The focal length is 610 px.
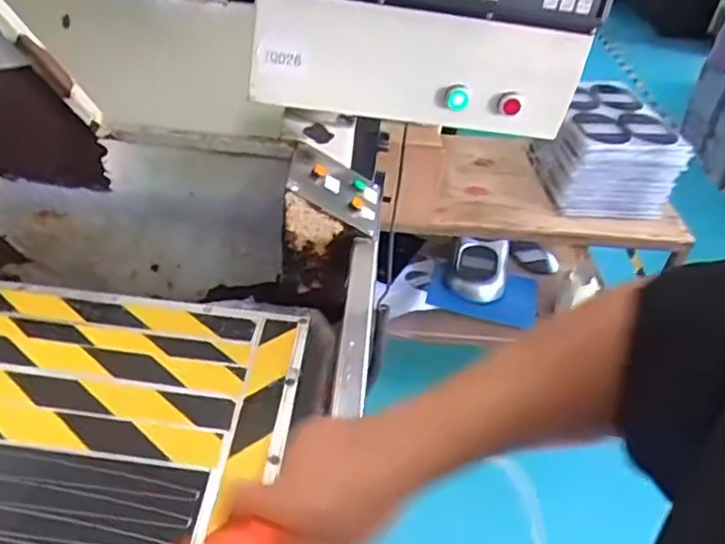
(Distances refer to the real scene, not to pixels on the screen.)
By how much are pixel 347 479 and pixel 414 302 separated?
1378mm

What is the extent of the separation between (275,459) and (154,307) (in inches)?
10.22

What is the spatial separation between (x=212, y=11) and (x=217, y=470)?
1120 mm

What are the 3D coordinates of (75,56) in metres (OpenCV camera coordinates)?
(-0.744, -0.558, 1.531)

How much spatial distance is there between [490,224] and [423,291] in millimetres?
407

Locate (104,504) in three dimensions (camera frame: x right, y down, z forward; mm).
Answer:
(-226, 204, 518)

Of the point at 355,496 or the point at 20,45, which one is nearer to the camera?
the point at 355,496

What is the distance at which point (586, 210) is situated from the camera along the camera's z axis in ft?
4.96

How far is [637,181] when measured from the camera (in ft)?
4.79

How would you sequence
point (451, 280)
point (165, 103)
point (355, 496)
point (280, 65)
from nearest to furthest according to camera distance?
point (355, 496), point (280, 65), point (165, 103), point (451, 280)

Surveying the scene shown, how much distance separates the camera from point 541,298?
1778 mm

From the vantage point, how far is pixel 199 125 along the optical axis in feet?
5.33

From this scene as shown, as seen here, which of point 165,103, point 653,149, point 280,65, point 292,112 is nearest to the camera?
point 280,65

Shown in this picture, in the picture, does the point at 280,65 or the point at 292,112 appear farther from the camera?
the point at 292,112

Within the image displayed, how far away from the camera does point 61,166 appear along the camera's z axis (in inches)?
34.24

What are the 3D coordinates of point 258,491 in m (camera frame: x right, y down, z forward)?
(-0.069, 0.146, 0.400)

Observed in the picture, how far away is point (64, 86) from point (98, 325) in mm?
330

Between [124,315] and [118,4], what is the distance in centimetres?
98.0

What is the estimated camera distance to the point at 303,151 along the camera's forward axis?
818 millimetres

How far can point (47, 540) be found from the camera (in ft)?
1.61

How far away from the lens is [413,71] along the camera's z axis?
874 mm

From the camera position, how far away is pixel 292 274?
31.31 inches

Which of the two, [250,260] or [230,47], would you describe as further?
[230,47]
